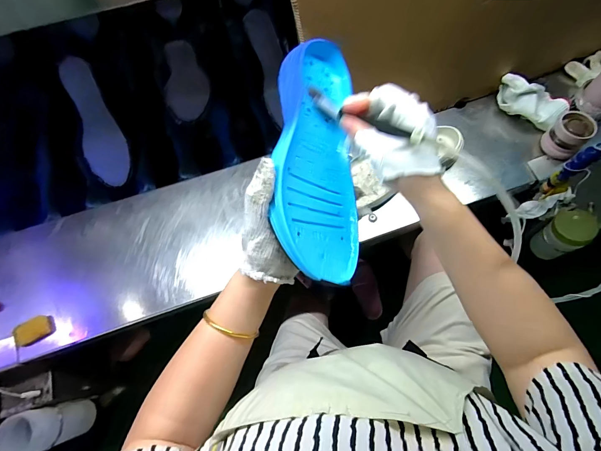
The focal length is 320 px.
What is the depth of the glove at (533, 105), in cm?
64.5
